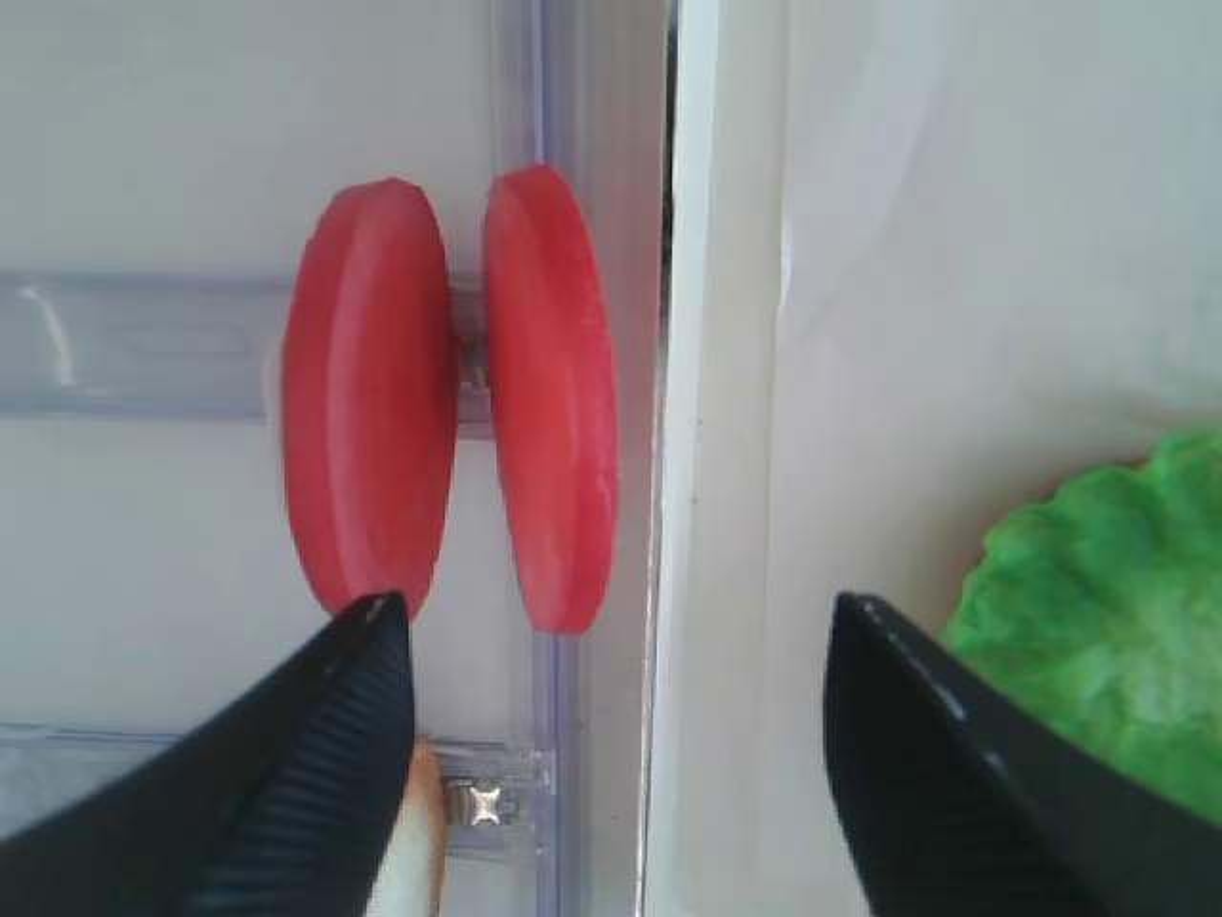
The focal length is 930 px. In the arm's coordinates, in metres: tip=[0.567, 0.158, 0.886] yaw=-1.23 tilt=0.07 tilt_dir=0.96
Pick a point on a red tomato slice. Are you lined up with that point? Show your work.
Red tomato slice: pixel (548, 339)
Spot straight below the gripper: (624, 555)
Error right in the picture ≈ -0.011 m
Error up in the picture ≈ 0.032 m
Picture right, in the arm's axes = (cos(yaw), sin(yaw)) = (cos(-1.23), sin(-1.23)) = (0.334, -0.942)
Picture up, in the arm's axes = (-sin(yaw), cos(yaw)) = (0.942, 0.334)
Move = error right × picture right + error up × picture up = -0.011 × (0.334, -0.942) + 0.032 × (0.942, 0.334) = (0.026, 0.021) m
Goal = tip + move = (0.567, 0.158) + (0.026, 0.021) = (0.593, 0.179) m
Length of the move = √(0.026² + 0.021²) = 0.033 m
Lined up (within 0.02 m)? 0.033 ≥ 0.02, so no
